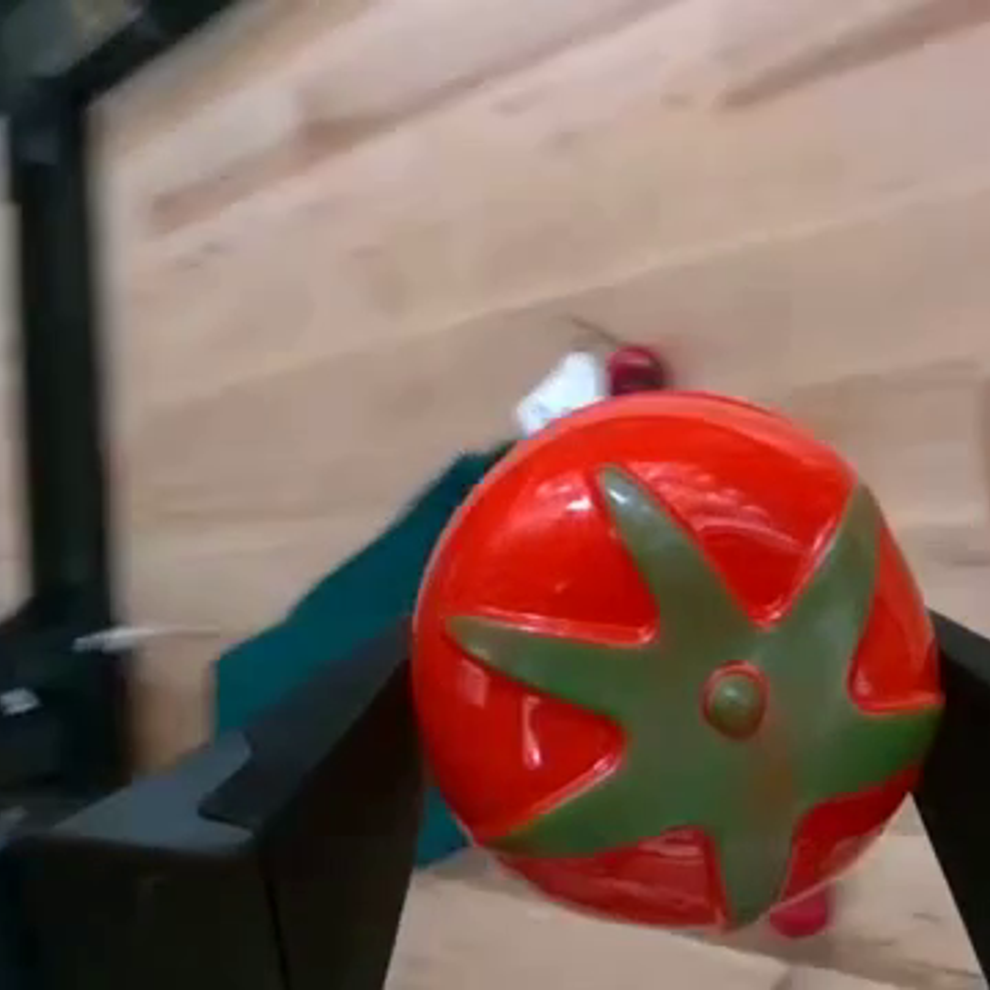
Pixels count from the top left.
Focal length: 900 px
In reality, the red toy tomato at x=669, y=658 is 5.0 centimetres wide.
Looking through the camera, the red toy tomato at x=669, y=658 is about 7.7 centimetres away.
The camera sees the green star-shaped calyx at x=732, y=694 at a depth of 7.6 centimetres.
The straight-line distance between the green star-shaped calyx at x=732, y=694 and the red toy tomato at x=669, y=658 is 0.6 centimetres.
